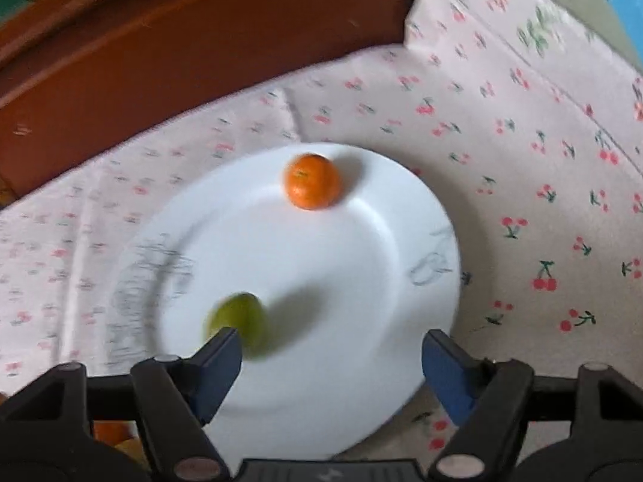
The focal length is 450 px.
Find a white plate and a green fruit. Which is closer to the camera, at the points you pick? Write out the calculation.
White plate: pixel (352, 280), depth ~ 23.0 cm
Green fruit: pixel (242, 312), depth ~ 20.8 cm
Comparison: 20.8 < 23.0
Answer: green fruit
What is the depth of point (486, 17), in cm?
25.4
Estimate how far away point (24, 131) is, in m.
0.343
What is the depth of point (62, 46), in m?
0.297
